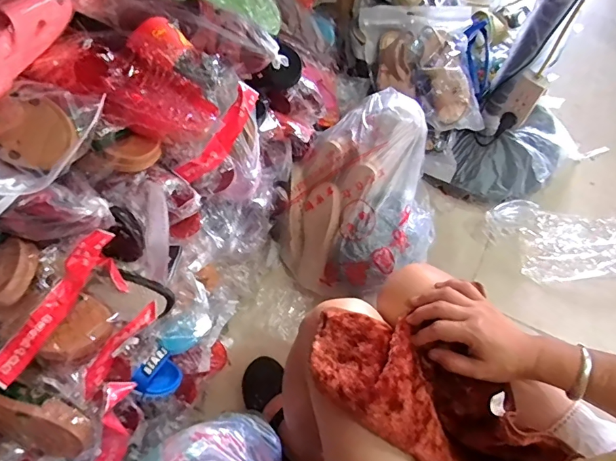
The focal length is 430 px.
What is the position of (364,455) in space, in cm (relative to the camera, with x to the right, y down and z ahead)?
(6.1, 23.7, 45.4)

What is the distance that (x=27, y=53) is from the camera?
553mm

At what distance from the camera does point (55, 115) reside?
54.6 centimetres

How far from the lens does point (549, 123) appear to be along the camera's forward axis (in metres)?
1.17

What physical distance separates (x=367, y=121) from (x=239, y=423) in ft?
2.08

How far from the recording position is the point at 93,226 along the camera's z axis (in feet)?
1.75

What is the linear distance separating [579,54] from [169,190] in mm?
1224

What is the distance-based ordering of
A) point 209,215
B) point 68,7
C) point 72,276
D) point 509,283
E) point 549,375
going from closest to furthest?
point 549,375, point 72,276, point 68,7, point 209,215, point 509,283

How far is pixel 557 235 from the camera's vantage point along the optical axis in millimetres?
1054

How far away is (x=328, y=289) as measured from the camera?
902 mm

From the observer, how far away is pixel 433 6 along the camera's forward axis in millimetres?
1051

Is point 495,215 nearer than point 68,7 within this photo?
No

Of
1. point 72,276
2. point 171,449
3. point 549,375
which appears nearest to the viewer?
point 549,375

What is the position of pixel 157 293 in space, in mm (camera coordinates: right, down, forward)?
(-225, 95, 658)

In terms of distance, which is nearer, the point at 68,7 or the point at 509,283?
the point at 68,7

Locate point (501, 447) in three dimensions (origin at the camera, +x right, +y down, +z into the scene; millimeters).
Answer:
(210, 234, 457)

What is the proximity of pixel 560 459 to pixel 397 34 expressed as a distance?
0.91 meters

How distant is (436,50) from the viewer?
3.307ft

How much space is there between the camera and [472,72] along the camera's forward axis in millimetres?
1037

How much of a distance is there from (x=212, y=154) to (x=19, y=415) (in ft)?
1.34

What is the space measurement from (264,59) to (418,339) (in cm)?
50.4

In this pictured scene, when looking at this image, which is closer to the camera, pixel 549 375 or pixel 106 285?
pixel 549 375

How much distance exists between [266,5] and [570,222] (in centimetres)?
89.9
